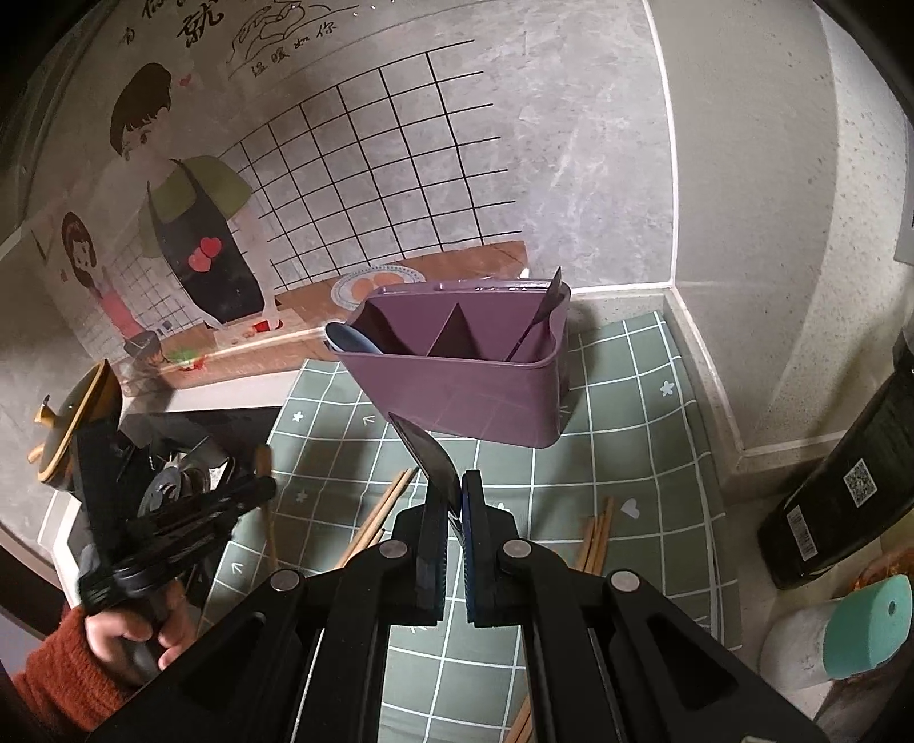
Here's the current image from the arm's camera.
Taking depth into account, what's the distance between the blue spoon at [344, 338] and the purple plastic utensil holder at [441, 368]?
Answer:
~10.0 cm
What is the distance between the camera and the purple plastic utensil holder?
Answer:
~24.4 cm
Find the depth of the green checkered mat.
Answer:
~26.2 cm
